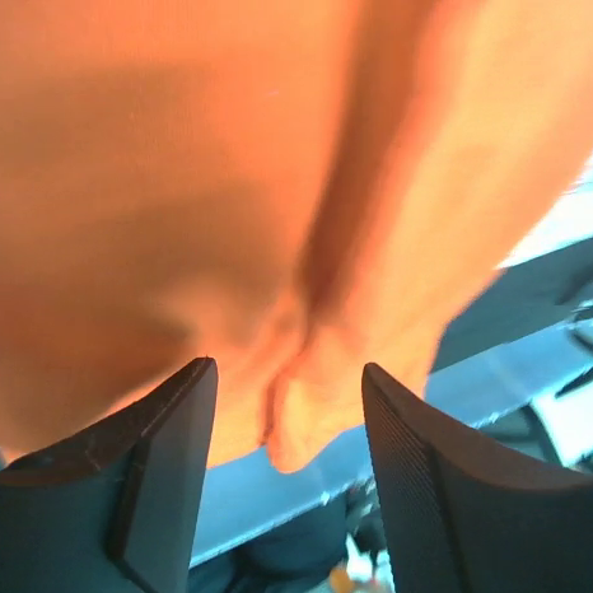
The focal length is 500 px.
The left-right offset of the orange cloth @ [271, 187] with respect to the end effector is 3 millimeters left.
Looking through the camera, the orange cloth is about 129 millimeters away.
